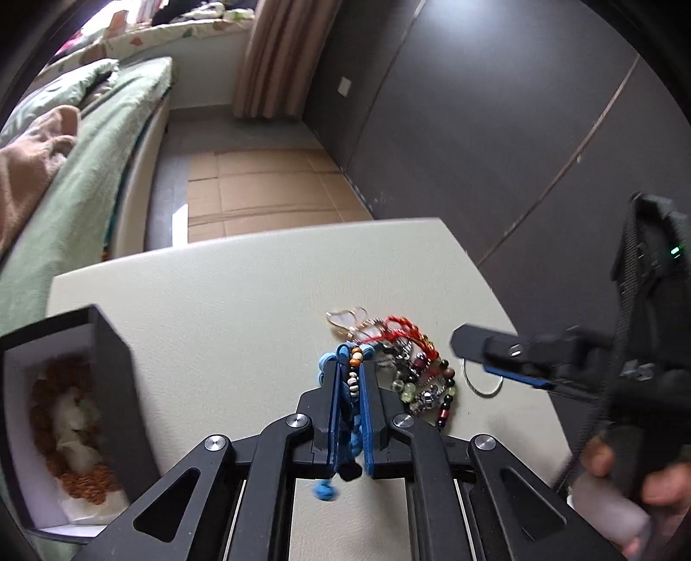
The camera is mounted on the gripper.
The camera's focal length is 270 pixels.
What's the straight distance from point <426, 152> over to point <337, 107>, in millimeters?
approx 658 millimetres
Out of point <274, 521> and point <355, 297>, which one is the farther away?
Point <355, 297>.
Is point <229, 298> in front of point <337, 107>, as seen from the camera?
yes
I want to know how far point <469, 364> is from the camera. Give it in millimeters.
Depth: 215 millimetres.
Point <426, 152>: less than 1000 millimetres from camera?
yes
